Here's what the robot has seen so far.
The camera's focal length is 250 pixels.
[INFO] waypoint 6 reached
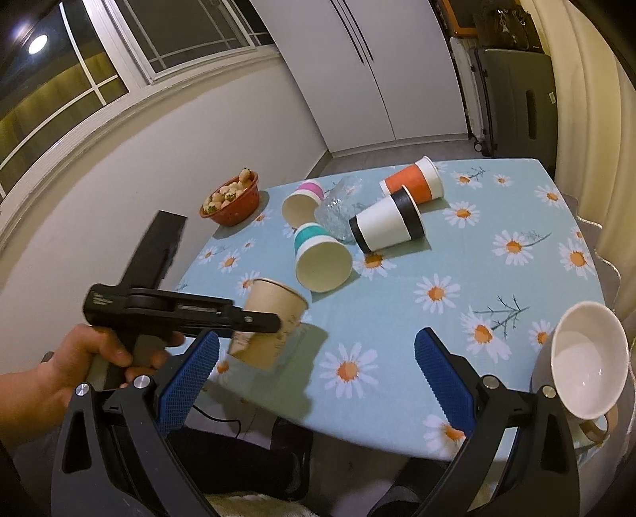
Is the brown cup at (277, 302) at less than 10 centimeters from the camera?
no
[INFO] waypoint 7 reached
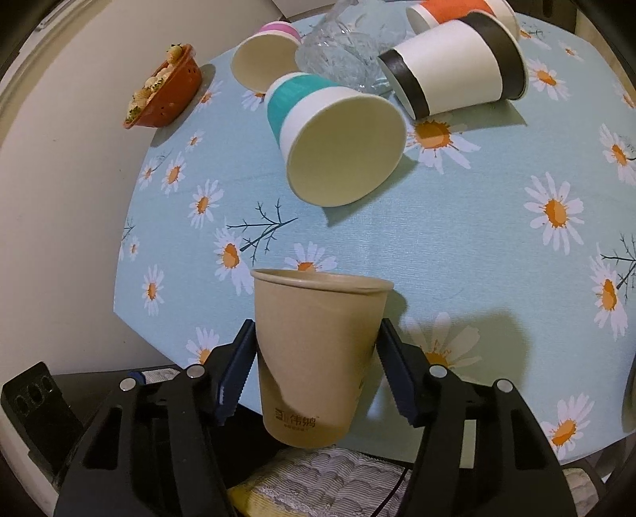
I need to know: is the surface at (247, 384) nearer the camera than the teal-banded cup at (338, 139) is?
no
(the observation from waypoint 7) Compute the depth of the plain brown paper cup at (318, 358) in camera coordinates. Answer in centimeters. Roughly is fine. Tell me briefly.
Roughly 9 centimeters from the viewpoint.
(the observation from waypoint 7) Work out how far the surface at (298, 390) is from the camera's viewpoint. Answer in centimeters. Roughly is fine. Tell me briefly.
I'd say 9 centimeters.
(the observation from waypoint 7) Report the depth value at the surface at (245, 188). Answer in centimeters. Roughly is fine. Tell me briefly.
Somewhere near 21 centimeters.
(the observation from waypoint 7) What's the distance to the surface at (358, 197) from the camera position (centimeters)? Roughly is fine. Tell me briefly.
Roughly 15 centimeters from the viewpoint.
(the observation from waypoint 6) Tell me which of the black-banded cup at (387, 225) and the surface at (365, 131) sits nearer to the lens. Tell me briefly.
That's the black-banded cup at (387, 225).
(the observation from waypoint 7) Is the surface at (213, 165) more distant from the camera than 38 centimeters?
no
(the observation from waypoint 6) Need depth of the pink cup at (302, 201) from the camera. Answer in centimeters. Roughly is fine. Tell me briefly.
Approximately 41 centimeters.
